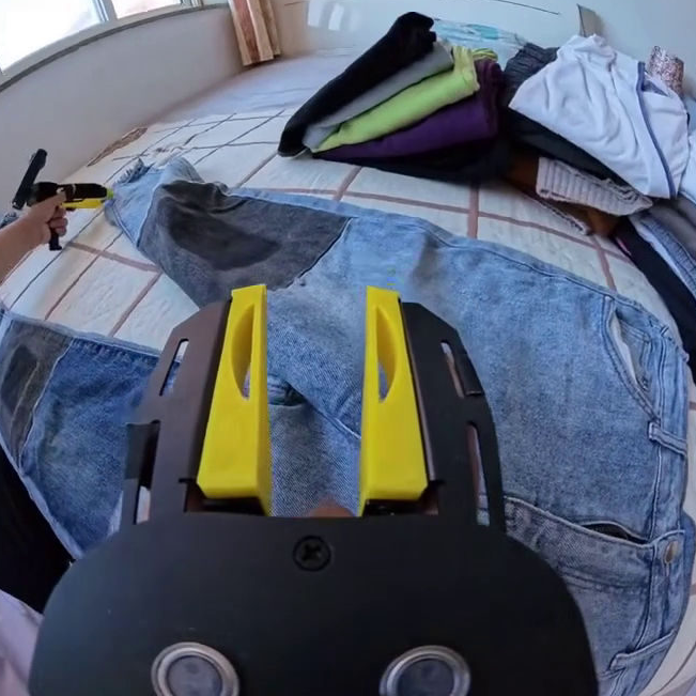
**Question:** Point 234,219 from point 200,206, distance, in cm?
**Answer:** 5.9

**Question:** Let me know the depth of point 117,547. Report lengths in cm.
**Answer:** 4.0

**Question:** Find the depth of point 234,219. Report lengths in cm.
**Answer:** 31.6

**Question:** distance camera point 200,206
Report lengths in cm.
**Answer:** 32.3

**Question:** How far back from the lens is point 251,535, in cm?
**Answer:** 4.8

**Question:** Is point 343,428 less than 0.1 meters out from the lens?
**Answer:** No.

